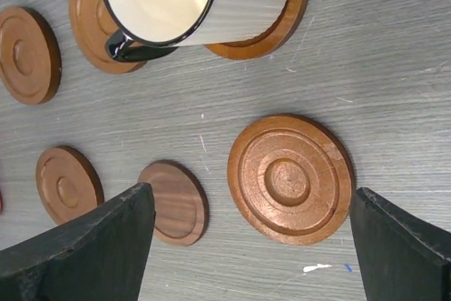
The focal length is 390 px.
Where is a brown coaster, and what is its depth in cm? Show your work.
Location: (27, 54)
Edges: (26, 8), (26, 104)
Apparent size = 104 − 8 = 96 px
Real size ≈ 10.9 cm
Depth = focal length × real size ÷ apparent size = 390 × 10.9 ÷ 96 = 44.3 cm
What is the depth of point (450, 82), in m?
0.253
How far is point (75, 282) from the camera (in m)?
0.085
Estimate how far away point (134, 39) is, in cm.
23.4
